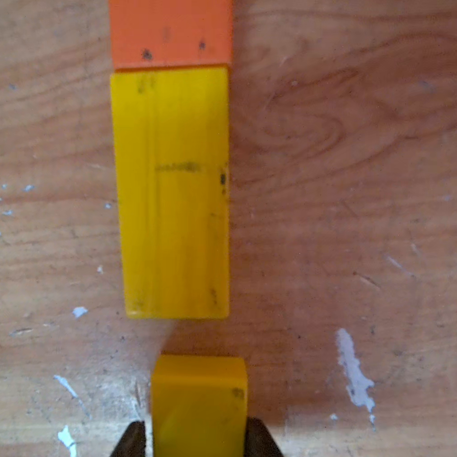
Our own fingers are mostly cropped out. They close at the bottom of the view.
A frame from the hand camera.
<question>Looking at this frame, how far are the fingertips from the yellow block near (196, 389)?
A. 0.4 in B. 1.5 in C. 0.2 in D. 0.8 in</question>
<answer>D</answer>
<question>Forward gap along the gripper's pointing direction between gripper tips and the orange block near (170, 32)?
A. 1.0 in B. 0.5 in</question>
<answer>A</answer>
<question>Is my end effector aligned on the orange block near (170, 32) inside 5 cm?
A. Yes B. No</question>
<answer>B</answer>
